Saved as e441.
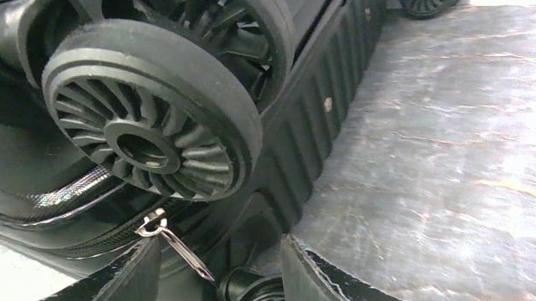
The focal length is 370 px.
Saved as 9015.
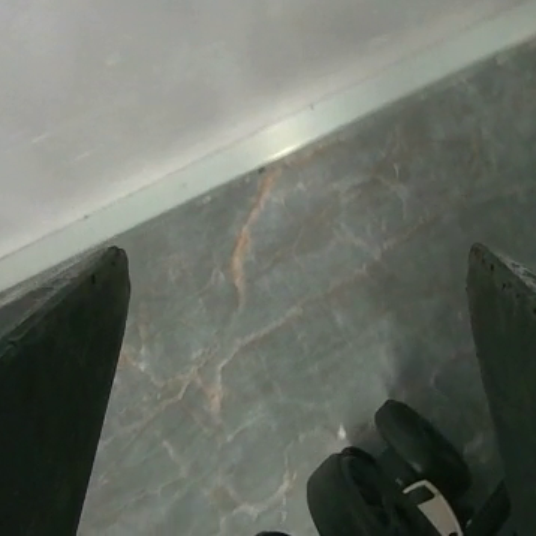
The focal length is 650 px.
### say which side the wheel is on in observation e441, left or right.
Left

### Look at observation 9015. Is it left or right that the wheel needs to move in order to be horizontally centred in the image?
Left

